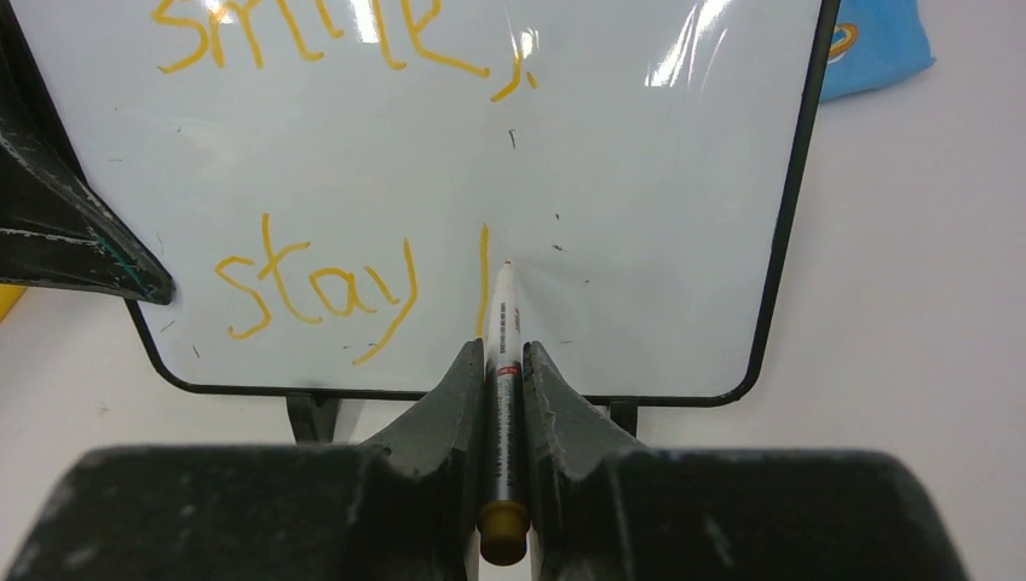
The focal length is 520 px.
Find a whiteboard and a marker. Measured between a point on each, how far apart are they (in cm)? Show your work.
Whiteboard: at (340, 150), depth ~ 21.6 cm
Marker: at (503, 519), depth ~ 8.6 cm
Gap in the image plane ~ 11.9 cm
Depth gap = 21.6 - 8.6 = 13.0 cm
Straight-line distance = sqrt(gap in the image plane**2 + depth gap**2) = sqrt(11.9**2 + 13.0**2) = 17.6 cm
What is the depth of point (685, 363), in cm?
24.5
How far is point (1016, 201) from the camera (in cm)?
33.9
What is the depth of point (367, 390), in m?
0.273
